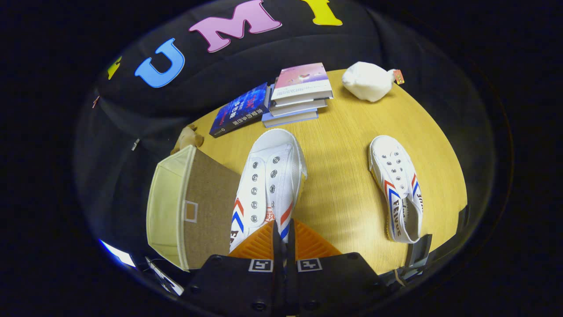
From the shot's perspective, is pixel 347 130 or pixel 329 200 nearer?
pixel 329 200

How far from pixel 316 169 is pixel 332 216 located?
12.2 centimetres

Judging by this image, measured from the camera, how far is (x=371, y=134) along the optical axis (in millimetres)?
304

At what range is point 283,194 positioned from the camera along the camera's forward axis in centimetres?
13.3

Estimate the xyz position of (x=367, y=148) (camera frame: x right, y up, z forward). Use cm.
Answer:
(18.6, 4.2, 29.1)

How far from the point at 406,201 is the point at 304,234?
19.1 centimetres

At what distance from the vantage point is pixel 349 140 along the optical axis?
320 mm

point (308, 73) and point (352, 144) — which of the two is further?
point (308, 73)

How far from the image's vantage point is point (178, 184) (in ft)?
1.126

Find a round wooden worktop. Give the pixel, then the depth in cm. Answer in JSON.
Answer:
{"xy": [347, 176], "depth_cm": 27.7}

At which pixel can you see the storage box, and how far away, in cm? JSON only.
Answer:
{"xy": [189, 211], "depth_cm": 18.8}

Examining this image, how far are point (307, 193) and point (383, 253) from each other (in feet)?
0.718

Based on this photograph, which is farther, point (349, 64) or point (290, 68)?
point (349, 64)

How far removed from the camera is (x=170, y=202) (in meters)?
0.296

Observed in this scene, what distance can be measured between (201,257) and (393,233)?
0.327 metres

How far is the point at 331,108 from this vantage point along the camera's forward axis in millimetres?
396

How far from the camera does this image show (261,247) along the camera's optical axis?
89mm

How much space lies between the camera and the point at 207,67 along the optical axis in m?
0.472

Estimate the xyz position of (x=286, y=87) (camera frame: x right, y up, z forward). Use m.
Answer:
(0.002, 0.249, 0.358)
